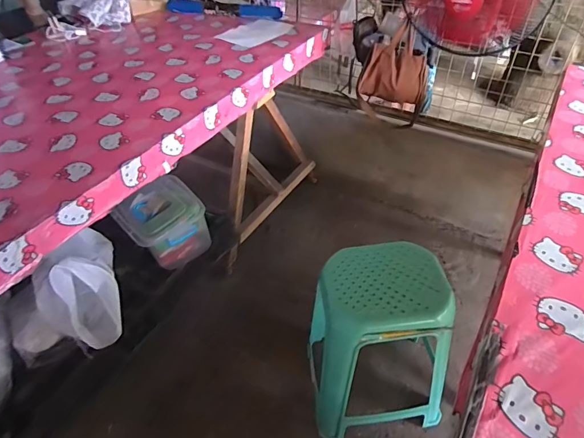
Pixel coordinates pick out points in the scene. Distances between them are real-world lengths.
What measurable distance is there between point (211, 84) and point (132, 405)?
1199mm

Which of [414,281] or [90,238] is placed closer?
[414,281]

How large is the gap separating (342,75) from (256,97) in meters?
0.605

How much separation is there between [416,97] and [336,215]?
2.385ft

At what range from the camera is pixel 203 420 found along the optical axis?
62.05 inches

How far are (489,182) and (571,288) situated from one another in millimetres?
1283

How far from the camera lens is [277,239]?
6.607ft

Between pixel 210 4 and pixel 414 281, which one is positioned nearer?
pixel 414 281

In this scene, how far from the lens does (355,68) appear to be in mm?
1777

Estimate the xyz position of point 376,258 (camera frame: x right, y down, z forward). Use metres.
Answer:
(0.236, 0.111, 1.062)

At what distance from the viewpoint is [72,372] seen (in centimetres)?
118.7

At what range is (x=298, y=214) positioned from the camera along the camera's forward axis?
204.7cm

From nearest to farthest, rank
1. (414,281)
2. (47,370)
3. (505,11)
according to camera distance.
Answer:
(414,281) < (47,370) < (505,11)

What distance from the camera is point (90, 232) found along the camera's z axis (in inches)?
59.08

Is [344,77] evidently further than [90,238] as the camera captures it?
Yes

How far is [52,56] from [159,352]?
1.276 m

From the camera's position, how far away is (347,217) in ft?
6.729

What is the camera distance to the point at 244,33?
66.40 inches

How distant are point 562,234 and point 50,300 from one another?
4.348 ft

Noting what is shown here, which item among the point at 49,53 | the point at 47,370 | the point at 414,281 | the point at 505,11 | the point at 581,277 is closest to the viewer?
the point at 581,277

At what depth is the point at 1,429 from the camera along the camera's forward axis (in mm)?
1078

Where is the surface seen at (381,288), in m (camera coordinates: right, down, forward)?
(0.236, 0.184, 1.000)

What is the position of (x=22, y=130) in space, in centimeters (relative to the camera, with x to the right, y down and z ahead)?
(-79.3, -26.2, 118.1)
